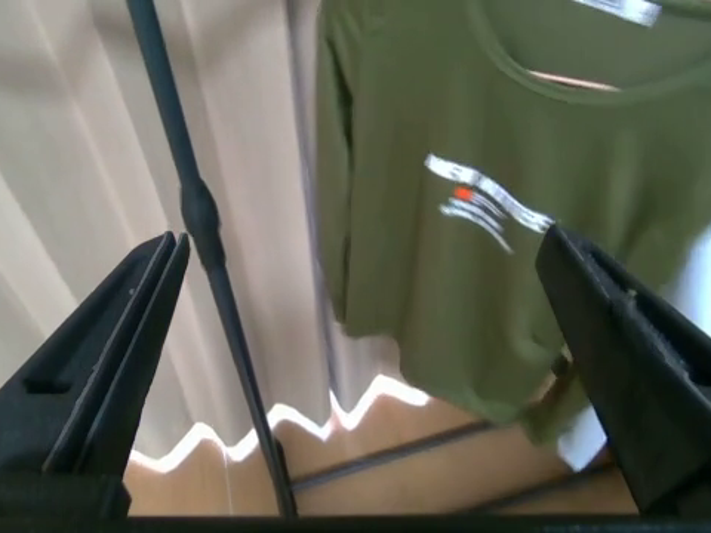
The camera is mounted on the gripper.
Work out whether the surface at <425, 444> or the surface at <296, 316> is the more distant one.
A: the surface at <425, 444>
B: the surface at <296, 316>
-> A: the surface at <425, 444>
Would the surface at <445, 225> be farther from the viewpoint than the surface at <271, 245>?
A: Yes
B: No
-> B: No
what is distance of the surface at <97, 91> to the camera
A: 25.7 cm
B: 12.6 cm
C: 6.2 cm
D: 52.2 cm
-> D: 52.2 cm
